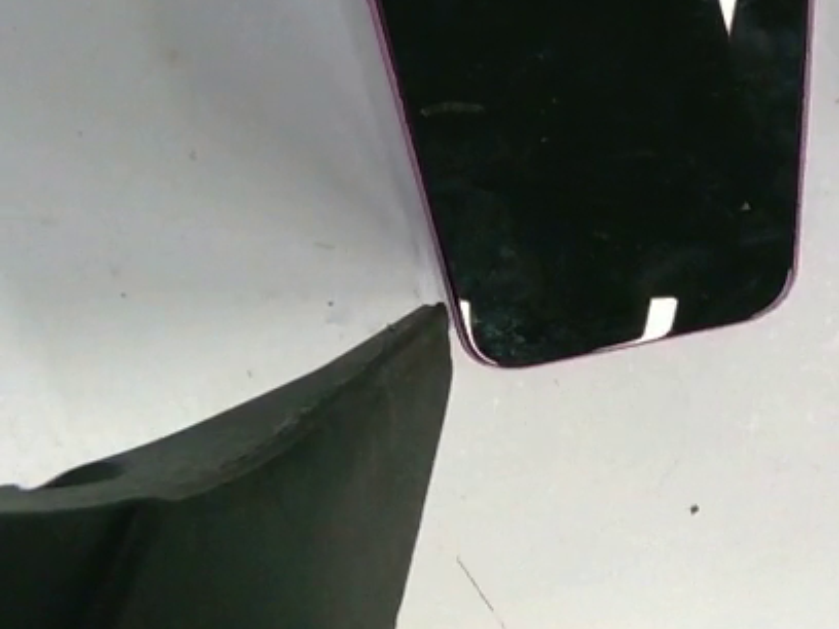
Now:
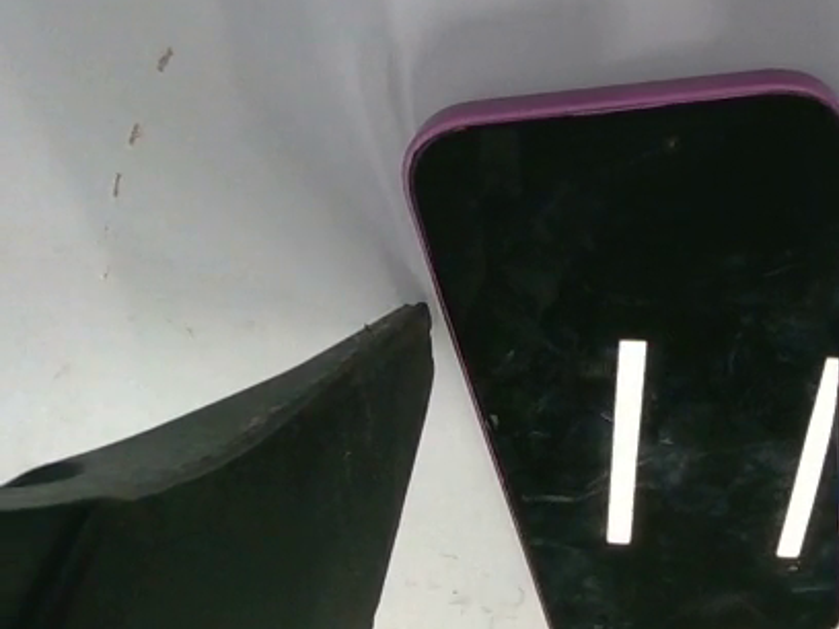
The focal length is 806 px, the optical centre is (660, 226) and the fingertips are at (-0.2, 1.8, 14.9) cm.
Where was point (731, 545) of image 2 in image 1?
[675, 177]
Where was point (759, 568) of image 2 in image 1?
[706, 210]
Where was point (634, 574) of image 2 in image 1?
[561, 237]
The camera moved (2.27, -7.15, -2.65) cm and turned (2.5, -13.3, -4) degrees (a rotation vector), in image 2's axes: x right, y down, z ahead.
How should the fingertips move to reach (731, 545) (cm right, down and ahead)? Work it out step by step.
Match in image 1: (675, 177)
Lens distortion: small
Corrected for the turn = (675, 177) rotated by (-2.5, 13.3, 4) degrees = (868, 219)
Disparity in y = 219 − 545 = -326 px
Pixels from centre = 219 − 226 = -7 px
Depth = (focal length × move down − pixels from centre × move ahead) / disparity = (806 × (-7.15) − (-7) × (-2.65)) / (-326) = (-5762.9 − 18.55) / (-326) = -5781.45 / (-326) = 17.7 cm
Right of the camera = (x − centre x) × depth / focal length = (731 − 660) × 17.7 / 806 = 1.6 cm
Down from the camera = (y − centre y) × depth / focal length = (545 − 226) × 17.7 / 806 = 7.0 cm
Offset = (right, down, depth) − fingertips = (1.6, 7.0, 17.7) − (-0.2, 1.8, 14.9) = (1.8, 5.2, 2.8) cm
If I closed now, would that point be between the fingertips? no
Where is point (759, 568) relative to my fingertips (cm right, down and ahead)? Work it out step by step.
Match in image 1: (706, 210)
Lens distortion: small
Corrected for the turn = (706, 210) rotated by (-2.5, 13.3, 4) degrees = (899, 256)
Disparity in y = 256 − 568 = -312 px
Pixels from centre = 256 − 226 = 30 px
Depth = (focal length × move down − pixels from centre × move ahead) / disparity = (806 × (-7.15) − 30 × (-2.65)) / (-312) = (-5762.9 − (-79.5)) / (-312) = -5683.4 / (-312) = 18.2 cm
Right of the camera = (x − centre x) × depth / focal length = (759 − 660) × 18.2 / 806 = 2.2 cm
Down from the camera = (y − centre y) × depth / focal length = (568 − 226) × 18.2 / 806 = 7.7 cm
Offset = (right, down, depth) − fingertips = (2.2, 7.7, 18.2) − (-0.2, 1.8, 14.9) = (2.4, 5.9, 3.3) cm
If I closed now, would that point be between the fingertips? no
